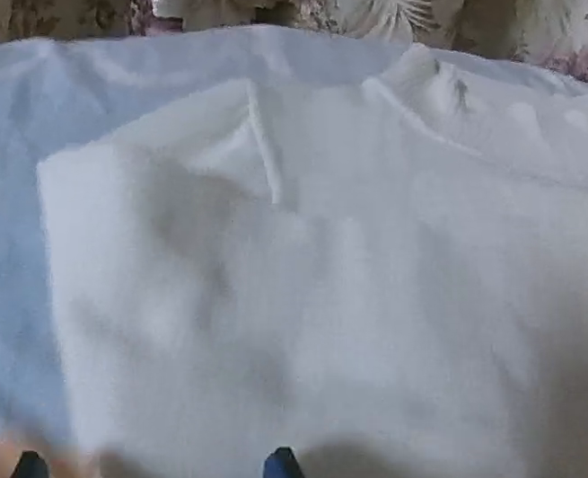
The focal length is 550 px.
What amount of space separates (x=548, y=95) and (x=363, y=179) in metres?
0.170

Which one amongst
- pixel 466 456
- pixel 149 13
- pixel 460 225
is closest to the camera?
pixel 466 456

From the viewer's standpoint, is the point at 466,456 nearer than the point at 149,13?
Yes

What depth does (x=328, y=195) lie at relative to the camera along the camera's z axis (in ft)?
0.721

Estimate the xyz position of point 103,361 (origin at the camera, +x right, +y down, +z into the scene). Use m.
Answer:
(-0.052, 0.034, 0.144)

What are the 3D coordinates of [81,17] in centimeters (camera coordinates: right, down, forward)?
(-21.6, -25.0, 53.9)

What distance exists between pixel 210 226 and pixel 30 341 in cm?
7.2

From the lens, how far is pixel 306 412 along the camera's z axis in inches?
5.87

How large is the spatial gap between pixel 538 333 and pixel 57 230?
17.6 cm

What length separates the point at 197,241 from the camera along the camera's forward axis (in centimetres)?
17.6

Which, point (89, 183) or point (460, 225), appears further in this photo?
point (460, 225)

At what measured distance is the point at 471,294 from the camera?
0.643ft

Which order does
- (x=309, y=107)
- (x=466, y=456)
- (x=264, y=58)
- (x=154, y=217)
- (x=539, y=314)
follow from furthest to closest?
(x=264, y=58)
(x=309, y=107)
(x=539, y=314)
(x=154, y=217)
(x=466, y=456)

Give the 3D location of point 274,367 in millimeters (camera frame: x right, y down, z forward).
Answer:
(-5, 37, 156)

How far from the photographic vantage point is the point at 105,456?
0.131m

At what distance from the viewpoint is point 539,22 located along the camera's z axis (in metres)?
0.514

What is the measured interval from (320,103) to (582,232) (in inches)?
5.35

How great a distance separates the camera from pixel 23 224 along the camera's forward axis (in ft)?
0.650

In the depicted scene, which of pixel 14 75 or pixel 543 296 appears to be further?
pixel 14 75

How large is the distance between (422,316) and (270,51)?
0.179m

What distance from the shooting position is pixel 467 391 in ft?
0.528

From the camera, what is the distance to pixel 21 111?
0.794 feet

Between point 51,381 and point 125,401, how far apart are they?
0.039 metres
